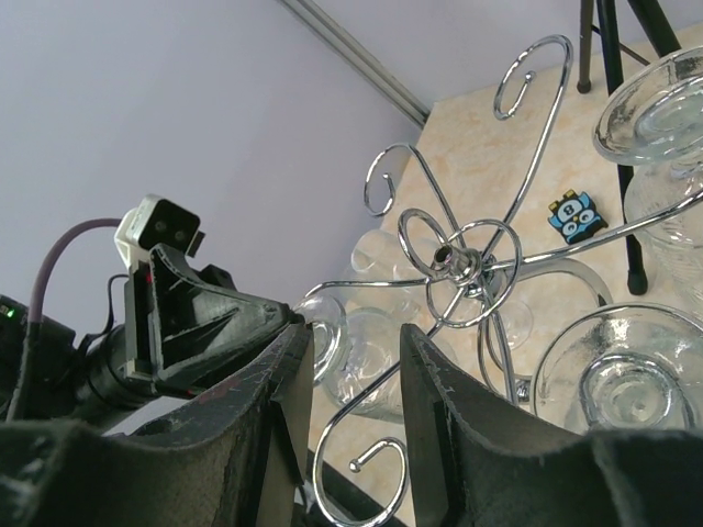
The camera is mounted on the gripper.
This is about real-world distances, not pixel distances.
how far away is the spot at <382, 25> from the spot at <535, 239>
about 47.9 centimetres

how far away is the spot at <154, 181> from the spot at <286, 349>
about 70.6 centimetres

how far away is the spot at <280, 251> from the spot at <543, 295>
about 47.3 centimetres

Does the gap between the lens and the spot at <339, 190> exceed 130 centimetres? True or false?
false

